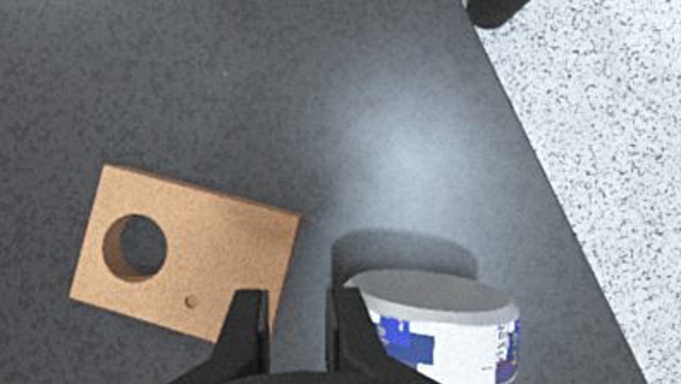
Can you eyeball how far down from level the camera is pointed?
87 deg.
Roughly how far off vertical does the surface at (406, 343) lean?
70 deg.
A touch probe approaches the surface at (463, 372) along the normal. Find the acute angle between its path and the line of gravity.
11 deg.
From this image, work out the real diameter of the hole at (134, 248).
4.1 centimetres.
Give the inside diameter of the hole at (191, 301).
0.8 centimetres.
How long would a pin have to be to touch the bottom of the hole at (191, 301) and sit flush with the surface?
0.4 centimetres.
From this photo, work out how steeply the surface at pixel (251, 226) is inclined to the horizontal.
0 deg.
